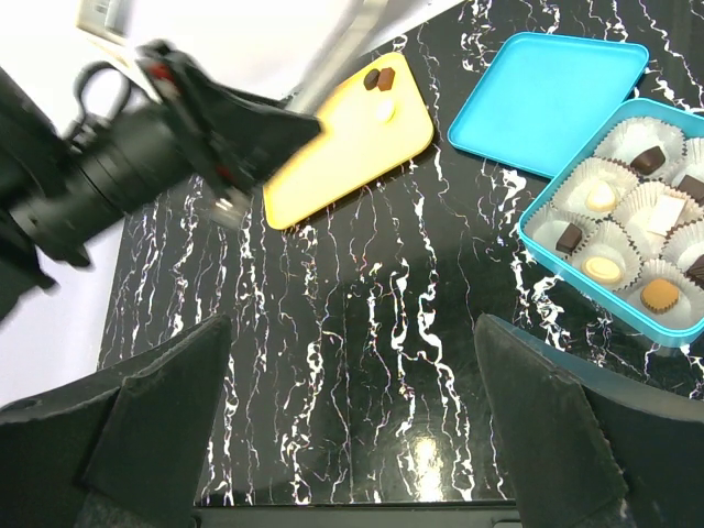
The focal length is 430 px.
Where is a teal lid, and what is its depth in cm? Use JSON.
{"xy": [551, 88], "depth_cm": 54.8}
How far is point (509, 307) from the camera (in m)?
0.484
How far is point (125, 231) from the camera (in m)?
0.982
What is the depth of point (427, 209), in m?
0.584
